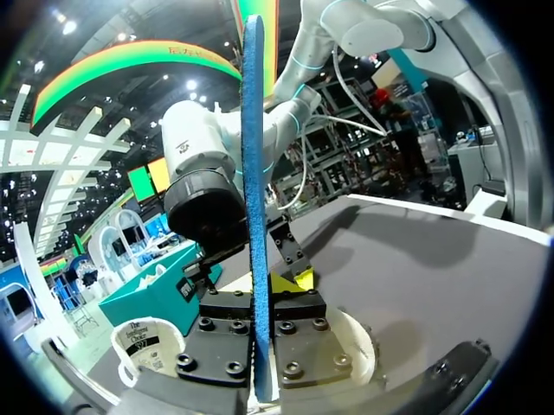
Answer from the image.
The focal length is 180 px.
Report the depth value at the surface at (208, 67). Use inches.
About 148.9 in

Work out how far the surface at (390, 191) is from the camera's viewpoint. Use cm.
About 254.3 cm

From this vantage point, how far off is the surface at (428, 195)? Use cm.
About 169.0 cm

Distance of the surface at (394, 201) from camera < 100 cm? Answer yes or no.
Yes

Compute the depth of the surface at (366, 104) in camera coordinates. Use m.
About 1.990 m

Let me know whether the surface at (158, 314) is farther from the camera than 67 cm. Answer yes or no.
No

